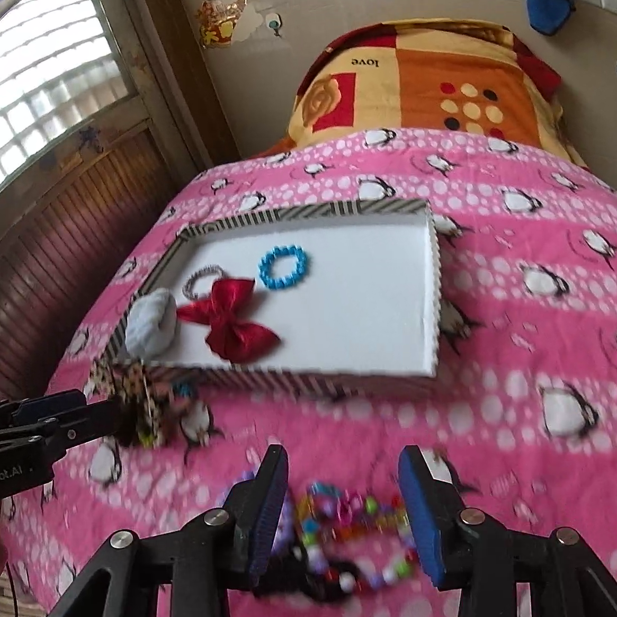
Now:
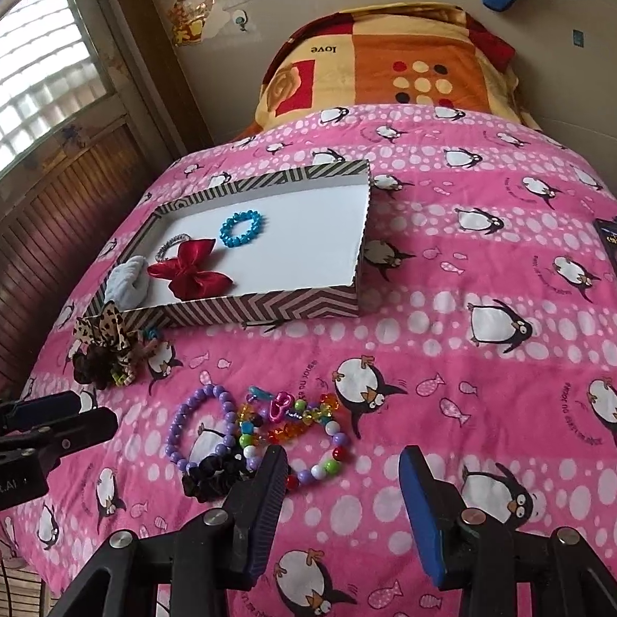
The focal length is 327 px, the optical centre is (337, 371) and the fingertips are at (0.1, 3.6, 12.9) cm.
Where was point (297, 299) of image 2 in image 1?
[365, 380]
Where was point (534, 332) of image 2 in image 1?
[599, 420]
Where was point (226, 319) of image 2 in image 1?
[275, 386]
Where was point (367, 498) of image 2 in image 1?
[438, 600]
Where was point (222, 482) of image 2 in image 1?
[283, 581]
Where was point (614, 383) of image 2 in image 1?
out of view
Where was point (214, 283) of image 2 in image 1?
[257, 338]
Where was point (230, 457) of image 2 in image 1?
[290, 555]
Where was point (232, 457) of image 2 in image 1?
[291, 556]
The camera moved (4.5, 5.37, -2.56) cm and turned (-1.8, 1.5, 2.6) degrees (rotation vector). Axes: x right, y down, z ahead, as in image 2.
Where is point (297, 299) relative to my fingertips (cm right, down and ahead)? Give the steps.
Same point in image 1: (365, 380)
Lens distortion: small
Corrected for the turn = (365, 380) rotated by (1.8, -1.5, -2.6) degrees = (357, 369)
Disparity in y = 369 − 299 = 70 px
Pixels from centre = 369 − 371 = -2 px
Depth = (focal length × move down − pixels from centre × move ahead) / disparity = (327 × 5.37 − (-2) × (-2.56)) / 70 = (1755.99 − 5.12) / 70 = 1750.87 / 70 = 25.0 cm
Right of the camera ≈ -3.1 cm
Down from the camera ≈ -5.7 cm
From the fingertips = (right, down, depth) − fingertips = (-3.1, -5.7, 25.0) − (0.1, 3.6, 12.9) = (-3.2, -9.3, 12.1) cm
Between the fingers? no
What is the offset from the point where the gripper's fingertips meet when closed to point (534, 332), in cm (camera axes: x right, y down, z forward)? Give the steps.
Same point in image 1: (599, 420)
Lens distortion: too large to triangulate
Estimated depth ≈ 22.3 cm
Right of the camera ≈ 15.5 cm
Down from the camera ≈ -3.1 cm
From the fingertips = (right, down, depth) − fingertips = (15.5, -3.1, 22.3) − (0.1, 3.6, 12.9) = (15.4, -6.7, 9.4) cm
Between the fingers? no
